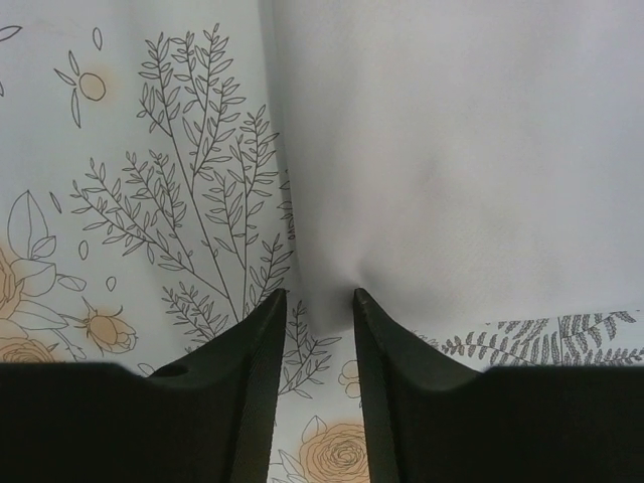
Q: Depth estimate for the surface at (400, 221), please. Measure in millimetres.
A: 142 millimetres
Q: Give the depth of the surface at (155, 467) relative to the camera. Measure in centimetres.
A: 4.2 centimetres
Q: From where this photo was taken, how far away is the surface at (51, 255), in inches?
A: 5.7 inches
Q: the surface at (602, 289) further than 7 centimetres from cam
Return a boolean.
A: true
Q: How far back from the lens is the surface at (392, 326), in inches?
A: 4.1 inches
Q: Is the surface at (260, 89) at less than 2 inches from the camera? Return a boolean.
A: false
